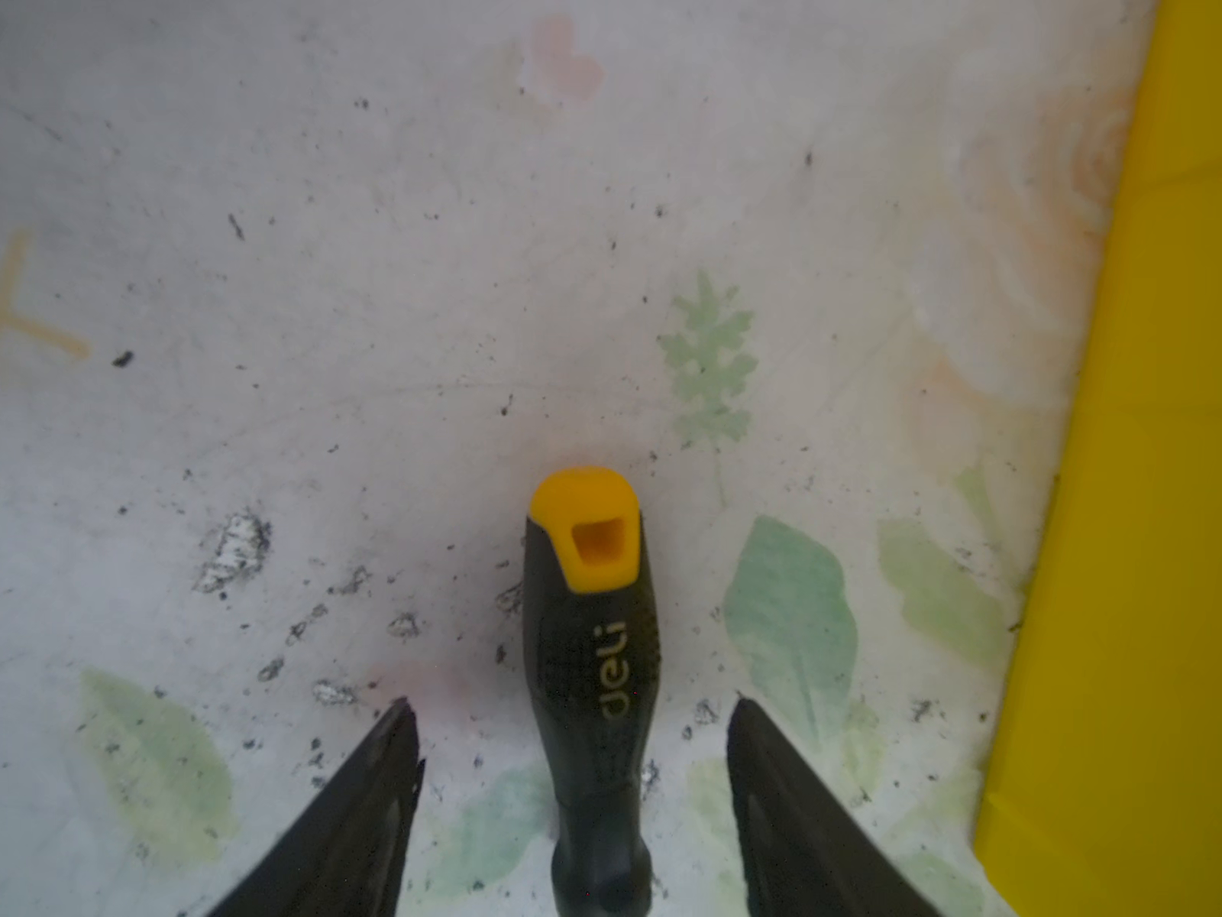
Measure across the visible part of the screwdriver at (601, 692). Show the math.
True size ≈ 2.3 cm
Edges: (530, 692), (657, 692)
Apparent size = 657 − 530 = 127 px
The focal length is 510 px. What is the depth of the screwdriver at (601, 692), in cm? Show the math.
Distance from the camera = focal length × true size ÷ apparent size = 510 × 2.3 ÷ 127 = 9.2 cm
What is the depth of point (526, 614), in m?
0.095
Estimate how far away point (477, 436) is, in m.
0.108
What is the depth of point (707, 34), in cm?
10.8
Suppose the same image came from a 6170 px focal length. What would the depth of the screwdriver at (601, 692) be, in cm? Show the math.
Distance from the camera = focal length × true size ÷ apparent size = 6170 × 2.3 ÷ 127 = 111.7 cm
